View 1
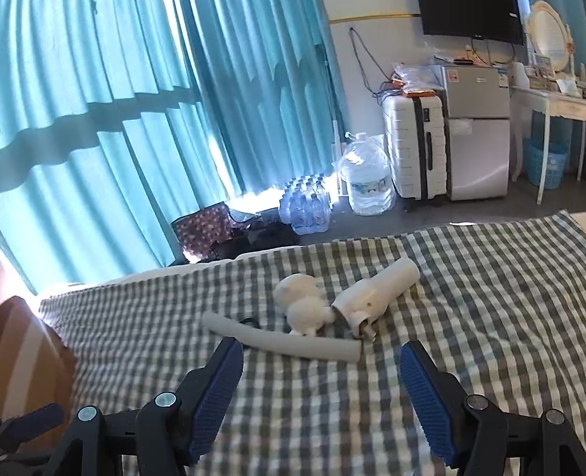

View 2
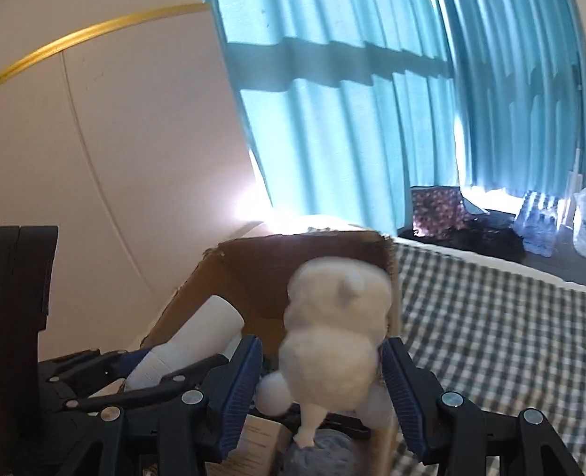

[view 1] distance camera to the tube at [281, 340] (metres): 0.3
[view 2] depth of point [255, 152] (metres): 0.7
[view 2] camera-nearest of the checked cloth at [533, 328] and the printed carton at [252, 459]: printed carton
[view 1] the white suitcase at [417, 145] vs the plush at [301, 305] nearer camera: plush
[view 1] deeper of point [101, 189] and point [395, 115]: point [395, 115]
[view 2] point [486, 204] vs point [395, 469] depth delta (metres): 1.3
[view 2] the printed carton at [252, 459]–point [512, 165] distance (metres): 2.0
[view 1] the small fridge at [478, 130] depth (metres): 1.2
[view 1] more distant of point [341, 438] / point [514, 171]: point [514, 171]
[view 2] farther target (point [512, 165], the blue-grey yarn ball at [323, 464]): point [512, 165]
